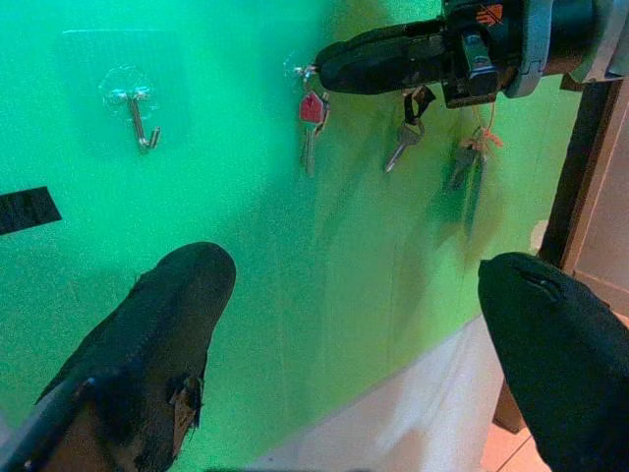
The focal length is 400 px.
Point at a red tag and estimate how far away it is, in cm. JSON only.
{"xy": [313, 107], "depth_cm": 24.0}
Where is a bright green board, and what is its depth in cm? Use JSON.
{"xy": [357, 258], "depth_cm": 32.4}
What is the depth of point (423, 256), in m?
0.381
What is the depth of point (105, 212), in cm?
19.3
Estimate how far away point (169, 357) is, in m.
0.065
